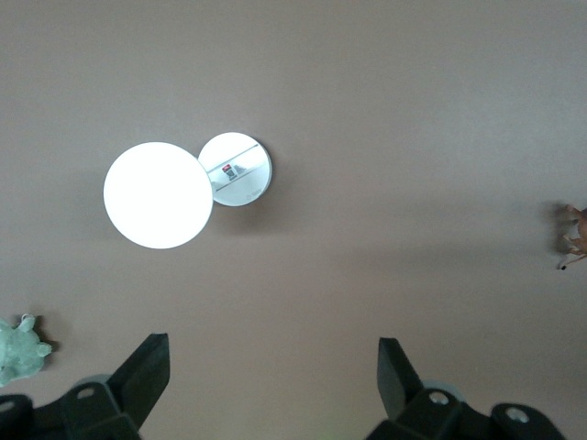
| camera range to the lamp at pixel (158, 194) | 39.1cm. |
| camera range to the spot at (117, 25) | 57.3cm. |
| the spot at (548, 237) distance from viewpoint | 60.3cm. |
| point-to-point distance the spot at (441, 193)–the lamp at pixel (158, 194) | 44.8cm. |
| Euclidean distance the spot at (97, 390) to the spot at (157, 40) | 60.7cm. |
